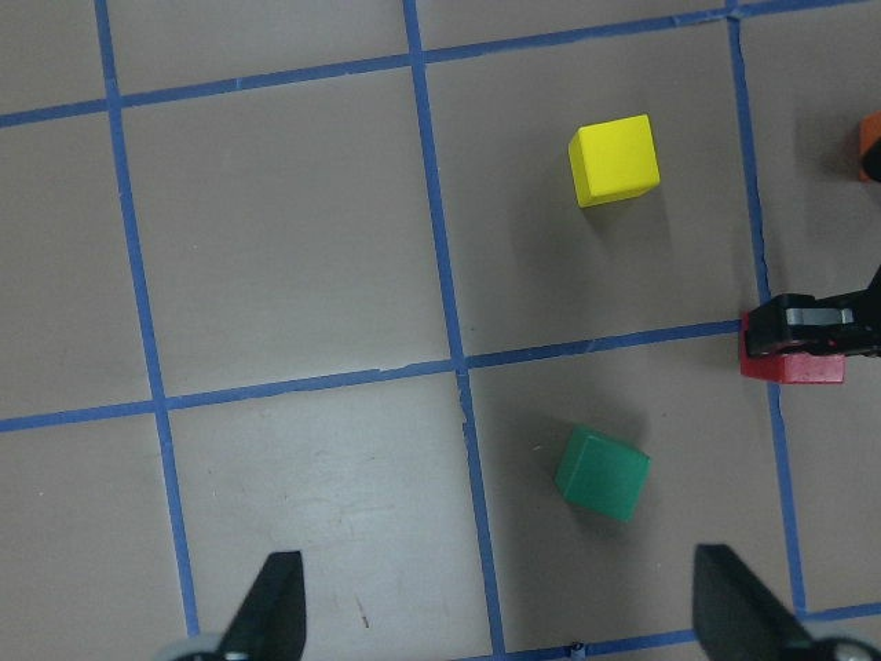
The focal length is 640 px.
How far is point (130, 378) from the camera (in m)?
0.50
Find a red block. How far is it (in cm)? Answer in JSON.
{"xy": [793, 368], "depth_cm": 43.7}
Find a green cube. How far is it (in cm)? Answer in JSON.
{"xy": [600, 474], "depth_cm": 44.8}
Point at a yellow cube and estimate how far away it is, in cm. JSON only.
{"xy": [613, 159], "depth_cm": 44.1}
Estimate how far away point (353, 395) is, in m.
0.50
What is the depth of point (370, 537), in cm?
50.4
